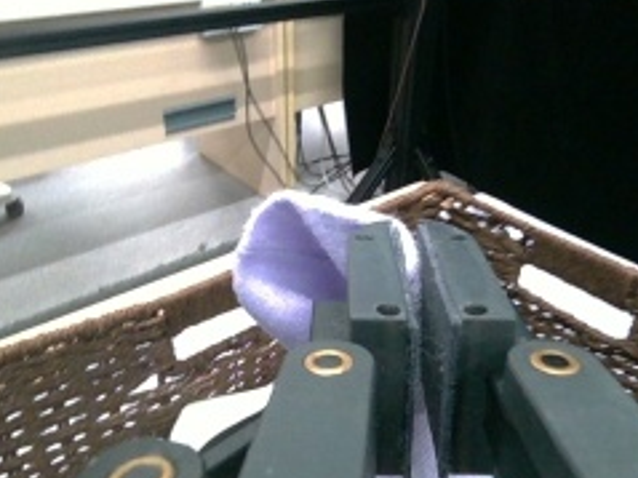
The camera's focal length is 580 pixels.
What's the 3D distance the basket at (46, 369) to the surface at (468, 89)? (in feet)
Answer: 5.0 ft
